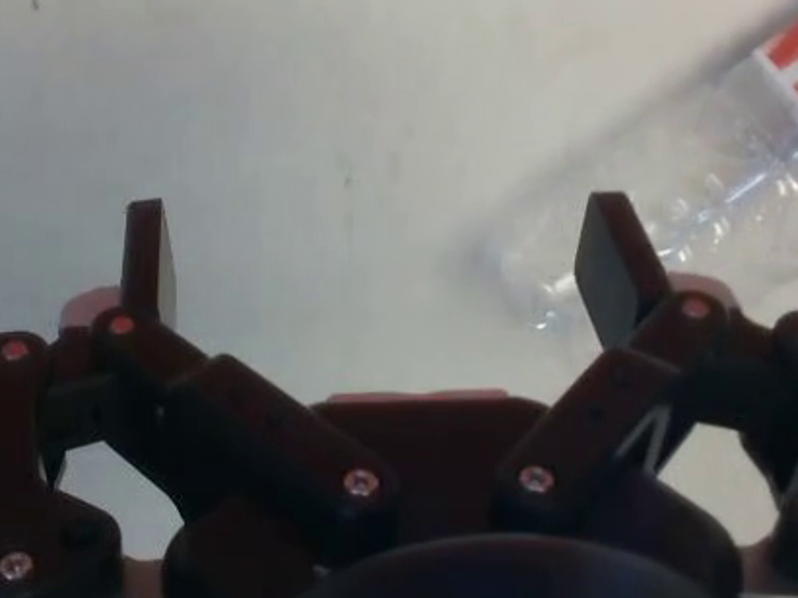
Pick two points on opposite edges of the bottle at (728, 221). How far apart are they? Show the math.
True size ~ 7.3 cm
Edges: (658, 109), (771, 288)
Apparent size = sqrt((771 - 658)**2 + (288 - 109)**2) = 212 px
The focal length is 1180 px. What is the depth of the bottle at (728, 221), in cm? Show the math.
Depth = focal length * true size / apparent size = 1180 * 7.3 / 212 = 40.6 cm
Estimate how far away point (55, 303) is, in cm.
45.2
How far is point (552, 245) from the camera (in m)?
0.45
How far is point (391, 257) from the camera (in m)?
0.45
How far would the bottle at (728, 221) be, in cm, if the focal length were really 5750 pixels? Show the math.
Depth = focal length * true size / apparent size = 5750 * 7.3 / 212 = 198.0 cm
